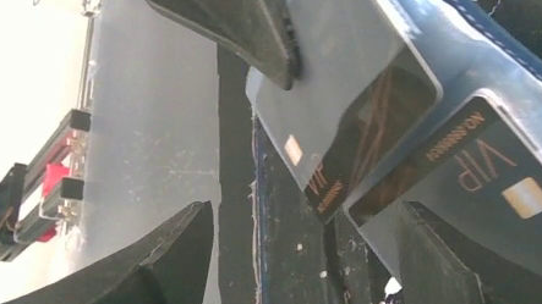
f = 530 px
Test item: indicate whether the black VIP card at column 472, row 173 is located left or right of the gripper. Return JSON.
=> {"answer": "right"}
